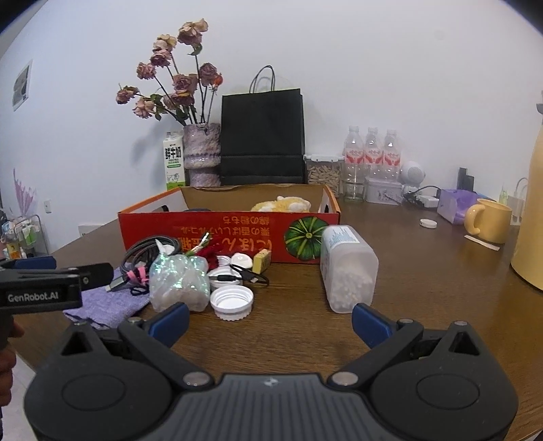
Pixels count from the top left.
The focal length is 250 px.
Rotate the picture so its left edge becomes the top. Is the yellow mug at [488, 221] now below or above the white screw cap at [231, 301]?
Below
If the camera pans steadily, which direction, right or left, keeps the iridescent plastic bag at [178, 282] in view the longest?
Left
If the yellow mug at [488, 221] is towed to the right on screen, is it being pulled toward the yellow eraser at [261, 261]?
No
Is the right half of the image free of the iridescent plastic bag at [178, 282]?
Yes
